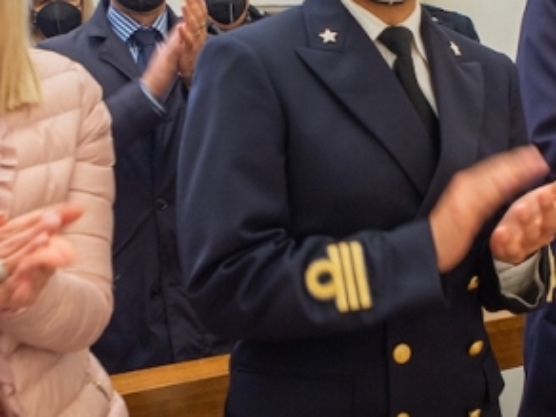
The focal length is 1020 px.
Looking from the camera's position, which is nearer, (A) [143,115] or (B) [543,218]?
(B) [543,218]

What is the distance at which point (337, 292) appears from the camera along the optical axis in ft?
3.85

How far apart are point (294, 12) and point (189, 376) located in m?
0.95

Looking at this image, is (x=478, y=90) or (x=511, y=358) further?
(x=511, y=358)

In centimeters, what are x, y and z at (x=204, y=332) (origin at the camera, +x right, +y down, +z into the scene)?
(-17, 29, 244)

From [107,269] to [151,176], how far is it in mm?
1128

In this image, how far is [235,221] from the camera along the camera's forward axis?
1219mm

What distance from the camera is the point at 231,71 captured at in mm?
1276

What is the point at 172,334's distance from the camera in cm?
244

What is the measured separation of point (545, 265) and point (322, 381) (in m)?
0.37

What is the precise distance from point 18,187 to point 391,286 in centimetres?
47

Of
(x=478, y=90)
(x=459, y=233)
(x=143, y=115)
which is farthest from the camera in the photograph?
(x=143, y=115)

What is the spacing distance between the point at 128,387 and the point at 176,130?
0.69 m

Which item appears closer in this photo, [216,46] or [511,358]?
[216,46]

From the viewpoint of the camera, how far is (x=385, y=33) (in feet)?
4.56

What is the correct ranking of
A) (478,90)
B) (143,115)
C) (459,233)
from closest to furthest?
(459,233)
(478,90)
(143,115)

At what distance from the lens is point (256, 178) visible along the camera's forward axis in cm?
124

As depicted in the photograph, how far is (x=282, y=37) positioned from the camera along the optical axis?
52.1 inches

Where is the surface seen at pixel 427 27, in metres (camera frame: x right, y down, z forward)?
(0.21, -0.26, 1.42)

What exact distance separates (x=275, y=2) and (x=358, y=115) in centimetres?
419

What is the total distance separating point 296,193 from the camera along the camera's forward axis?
4.26 ft

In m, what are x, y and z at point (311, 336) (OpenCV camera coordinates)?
(0.04, 0.15, 1.23)

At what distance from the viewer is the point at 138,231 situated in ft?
8.00
